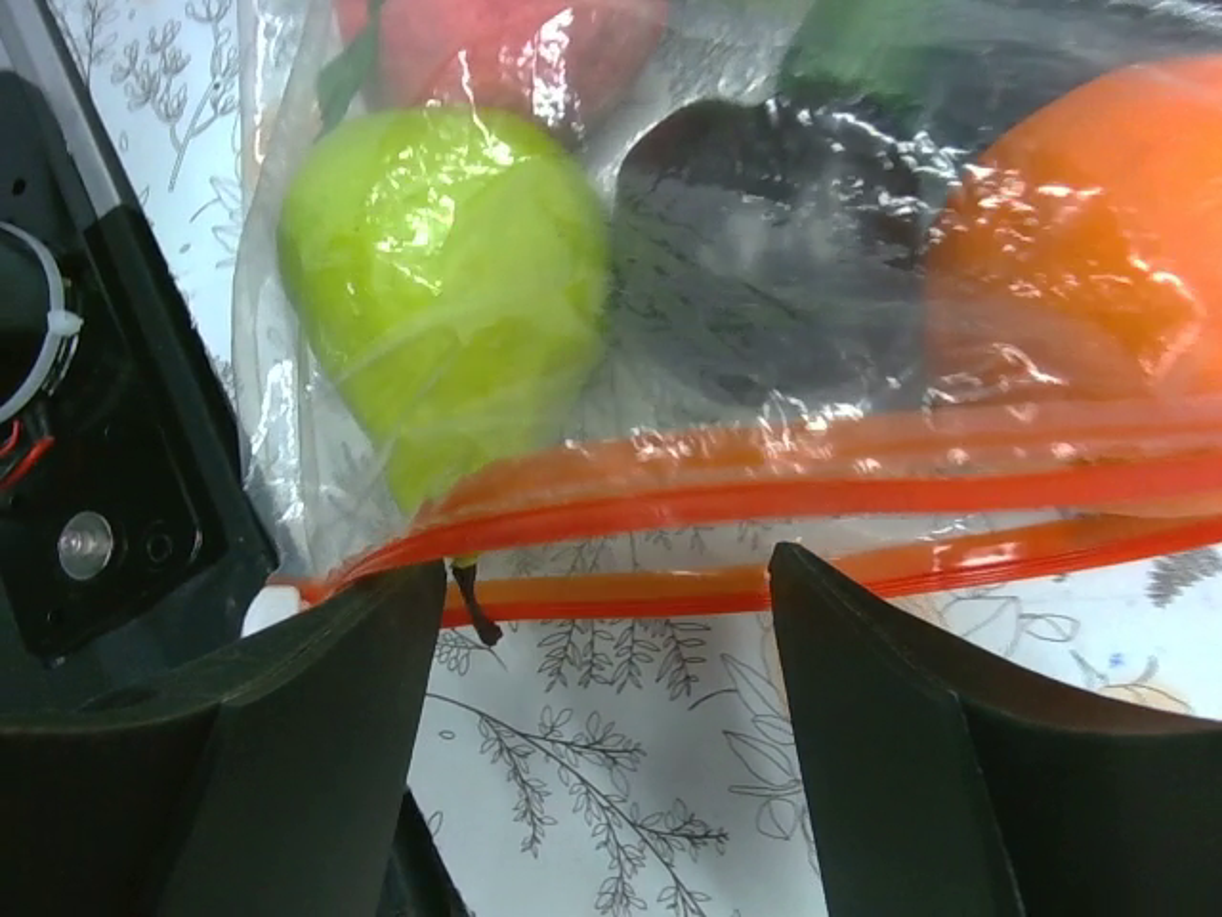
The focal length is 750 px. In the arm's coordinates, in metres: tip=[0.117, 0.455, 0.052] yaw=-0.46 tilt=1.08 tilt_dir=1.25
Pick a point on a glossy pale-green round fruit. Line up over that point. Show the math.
Glossy pale-green round fruit: at (443, 234)
Where the gripper would land: (641, 572)
Error right in the picture ≈ -0.028 m
Error up in the picture ≈ 0.064 m
Picture right, in the arm's axes = (cos(yaw), sin(yaw)) = (cos(-0.46), sin(-0.46)) = (0.896, -0.444)
Picture up, in the arm's axes = (-sin(yaw), cos(yaw)) = (0.444, 0.896)
Move = error right * picture right + error up * picture up = -0.028 * (0.896, -0.444) + 0.064 * (0.444, 0.896) = (0.003, 0.070) m
Target = tip + move = (0.117, 0.455) + (0.003, 0.070) = (0.120, 0.525) m
Length of the move = sqrt(0.003^2 + 0.070^2) = 0.070 m
Already lined up (within 0.02 m)? 0.070 >= 0.02, so no
